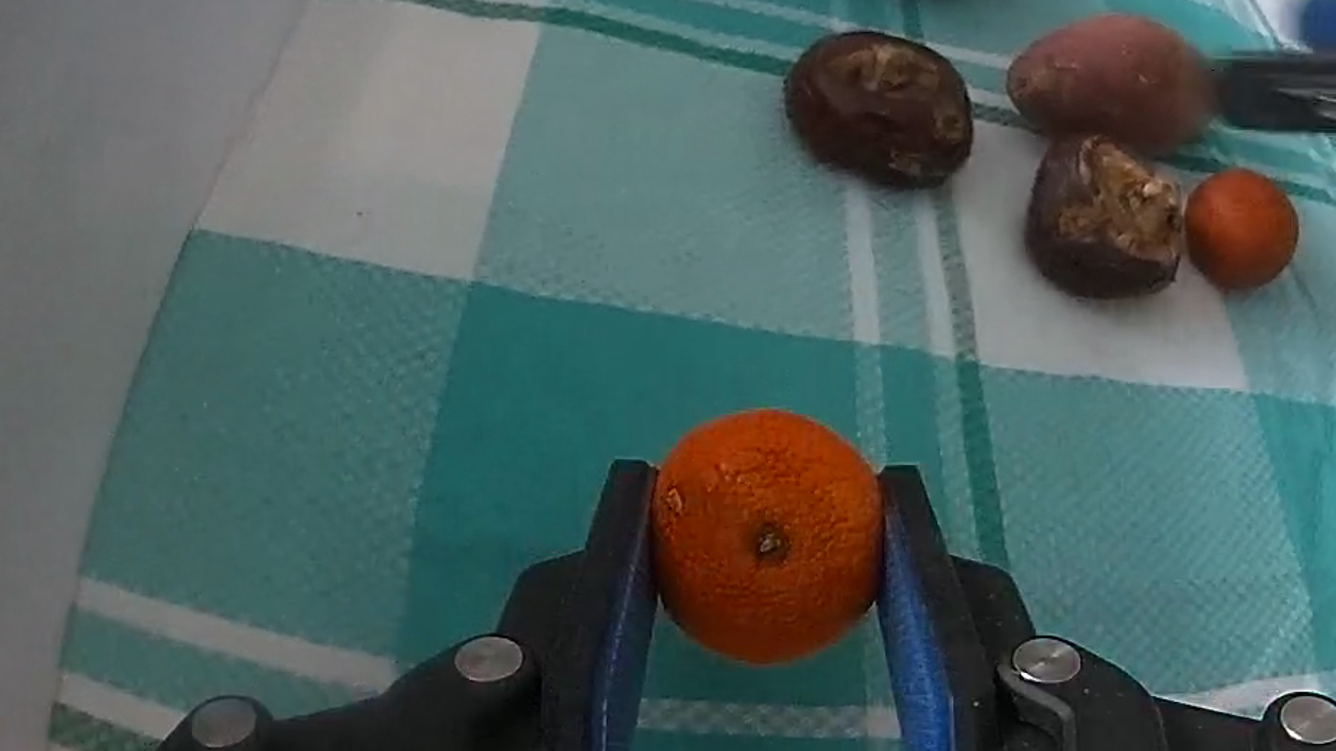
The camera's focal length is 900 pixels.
Would you mind estimating how wide the dark brown wrinkled fruit near (878, 103) is?
=> 4.4 cm
whats closer to the camera the green-and-white checked cloth or the small orange near (766, 507)
=> the small orange
Quick check: how far is the green-and-white checked cloth near (517, 221) from the dark brown wrinkled fruit near (878, 103)?
=> 8.1 cm
How far does the camera sit from the dark brown wrinkled fruit near (878, 103)?
=> 19.2 cm
